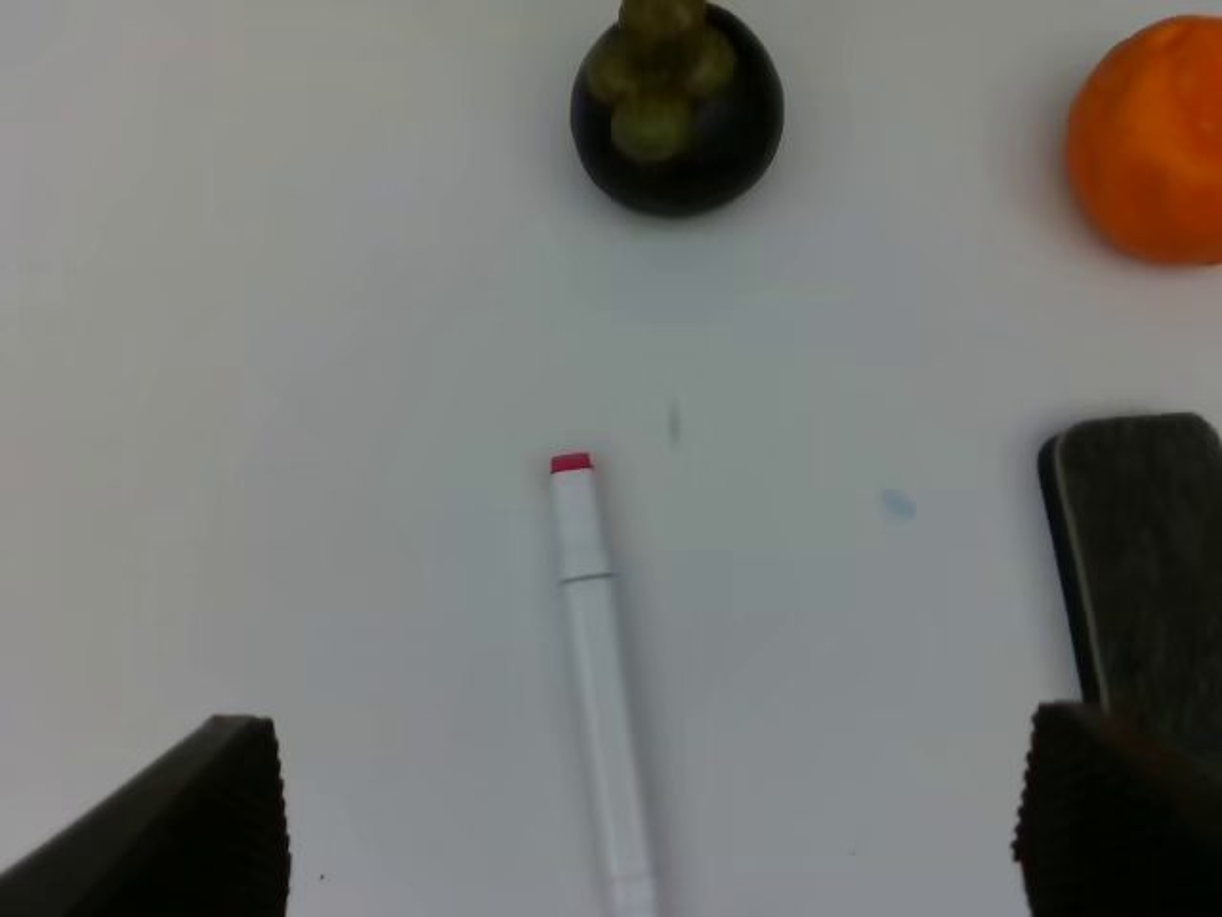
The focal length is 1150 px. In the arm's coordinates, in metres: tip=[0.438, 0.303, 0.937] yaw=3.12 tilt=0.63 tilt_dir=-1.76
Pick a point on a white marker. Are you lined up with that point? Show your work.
White marker: pixel (587, 583)
Spot straight below the gripper: (556, 732)
Offset right in the image: about 0.008 m
Offset up in the image: about 0.037 m
Image right, in the arm's axes = (cos(yaw), sin(yaw)) = (cos(3.12), sin(3.12)) = (-1.000, 0.022)
Image up, in the arm's axes = (-sin(yaw), cos(yaw)) = (-0.022, -1.000)
Move = offset right * image right + offset up * image up = 0.008 * (-1.000, 0.022) + 0.037 * (-0.022, -1.000) = (-0.009, -0.037) m
Target = tip + move = (0.438, 0.303) + (-0.009, -0.037) = (0.429, 0.266) m
Length of the move = sqrt((-0.009)^2 + (-0.037)^2) = 0.038 m
Lined up (within 0.02 m)? 0.038 >= 0.02, so no
